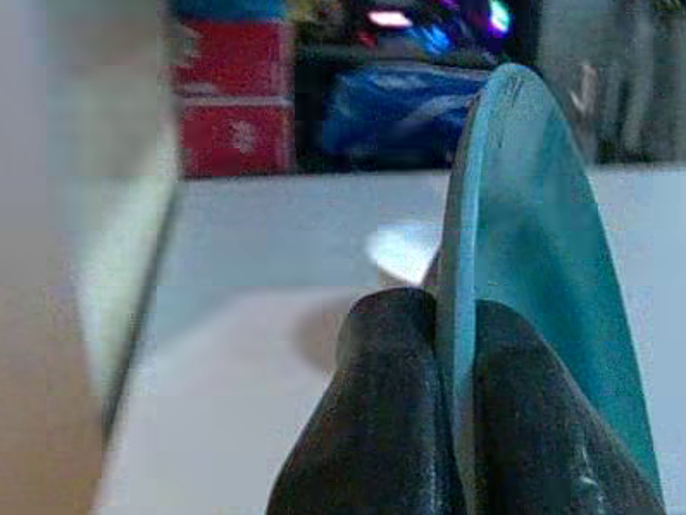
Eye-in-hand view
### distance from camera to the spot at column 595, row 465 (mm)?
Roughly 63 millimetres from the viewpoint.

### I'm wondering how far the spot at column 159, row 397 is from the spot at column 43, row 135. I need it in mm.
About 179 millimetres.

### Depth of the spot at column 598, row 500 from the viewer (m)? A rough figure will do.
Somewhere near 0.06 metres.

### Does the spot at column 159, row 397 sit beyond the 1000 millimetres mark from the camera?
Nope

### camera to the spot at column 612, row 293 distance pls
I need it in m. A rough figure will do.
Looks like 0.21 metres.

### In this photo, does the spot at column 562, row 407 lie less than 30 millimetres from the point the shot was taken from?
Nope

